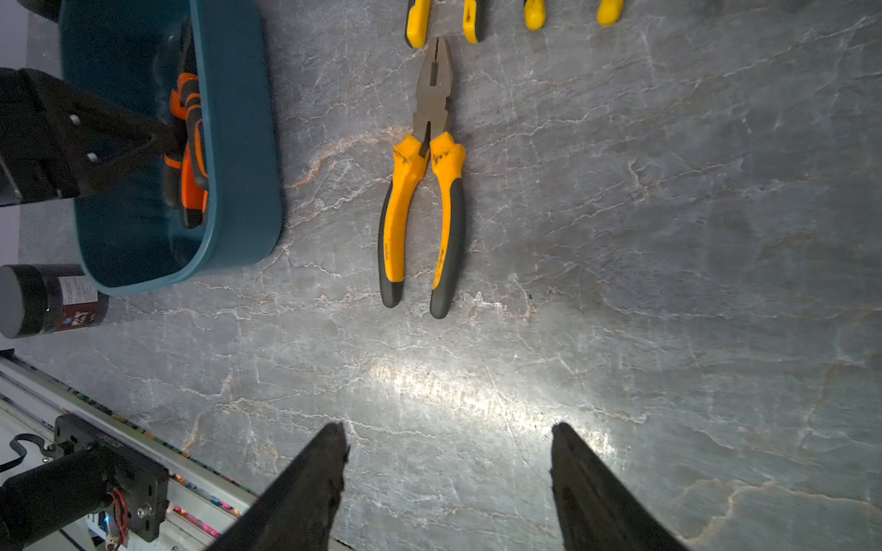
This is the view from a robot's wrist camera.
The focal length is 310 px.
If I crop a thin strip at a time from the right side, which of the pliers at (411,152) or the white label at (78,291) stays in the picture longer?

the white label

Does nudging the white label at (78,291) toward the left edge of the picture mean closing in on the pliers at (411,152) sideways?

no

